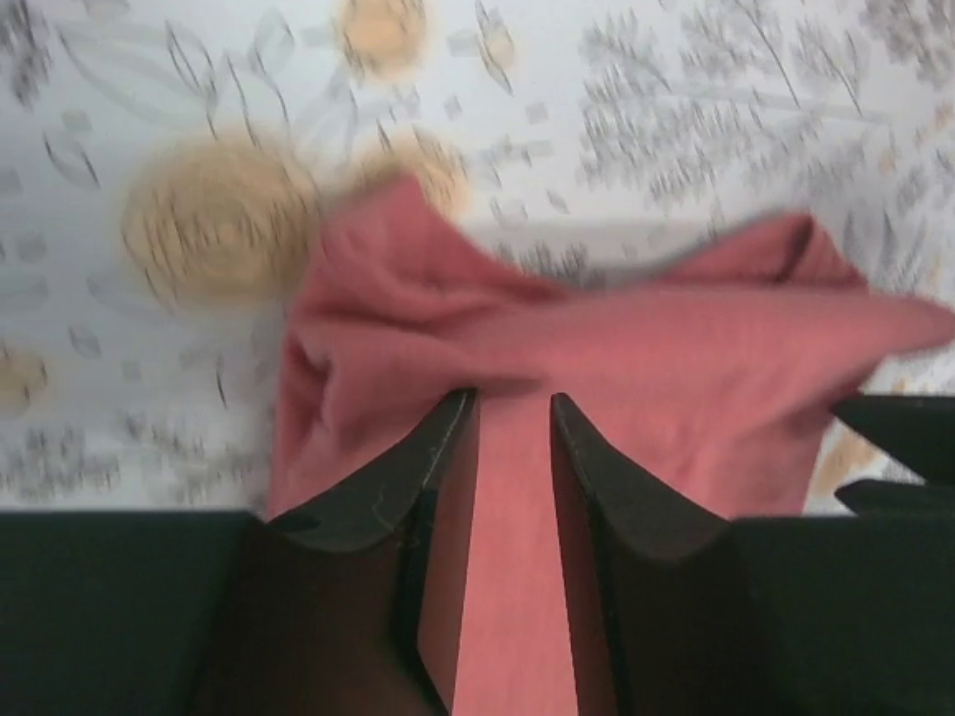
The left/right displacement of the pink cloth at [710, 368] relative to the tool tip is 5.8 cm to the right.
The axial distance from the jaws to the pink cloth is 2.9 cm.
